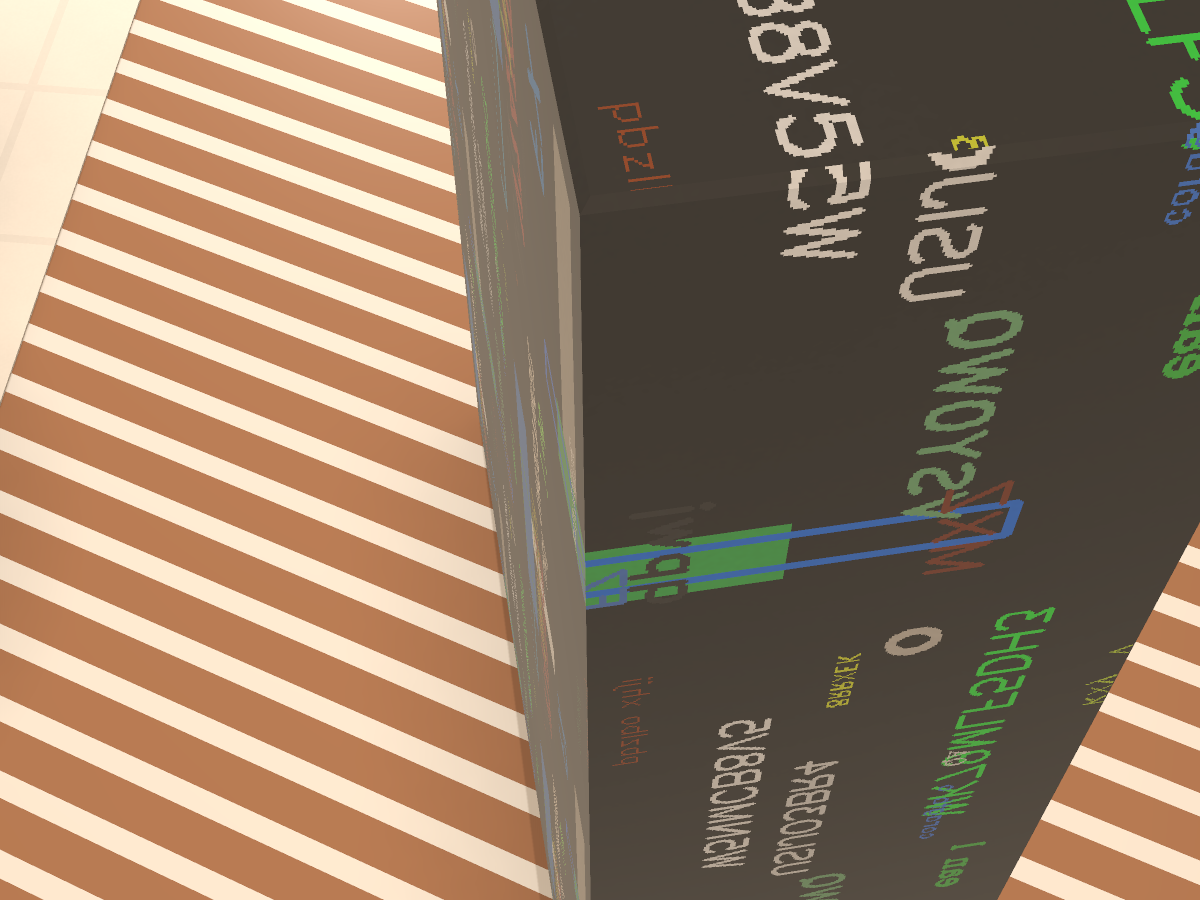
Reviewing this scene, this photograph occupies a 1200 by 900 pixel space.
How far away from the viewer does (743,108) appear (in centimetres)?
11.6

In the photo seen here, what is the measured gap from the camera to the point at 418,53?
515 millimetres

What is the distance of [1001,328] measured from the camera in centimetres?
13.0

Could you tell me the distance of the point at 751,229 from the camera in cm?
11.6

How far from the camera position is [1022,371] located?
0.445 ft

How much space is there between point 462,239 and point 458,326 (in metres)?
0.086

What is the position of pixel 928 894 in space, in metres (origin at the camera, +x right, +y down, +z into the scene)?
(0.043, 0.058, 0.237)

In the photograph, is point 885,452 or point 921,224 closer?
point 921,224

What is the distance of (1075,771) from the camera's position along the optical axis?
39.4 centimetres

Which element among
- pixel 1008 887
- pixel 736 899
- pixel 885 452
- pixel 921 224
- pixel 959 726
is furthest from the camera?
pixel 1008 887

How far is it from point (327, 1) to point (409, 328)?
0.123 meters

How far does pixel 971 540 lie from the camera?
0.157 meters

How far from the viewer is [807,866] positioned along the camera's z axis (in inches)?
8.65

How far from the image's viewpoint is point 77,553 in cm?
42.4

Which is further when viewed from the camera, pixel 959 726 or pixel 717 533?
pixel 959 726

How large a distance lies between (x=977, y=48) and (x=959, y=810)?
0.384 feet

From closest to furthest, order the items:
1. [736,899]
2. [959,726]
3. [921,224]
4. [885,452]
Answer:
[921,224]
[885,452]
[959,726]
[736,899]

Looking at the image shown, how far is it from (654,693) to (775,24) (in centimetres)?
7.3

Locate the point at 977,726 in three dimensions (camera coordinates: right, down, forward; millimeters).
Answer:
(40, 29, 192)

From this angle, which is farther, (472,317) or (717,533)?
(472,317)

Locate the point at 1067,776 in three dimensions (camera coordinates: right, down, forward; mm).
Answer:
(102, 71, 393)

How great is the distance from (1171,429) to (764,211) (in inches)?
1.95
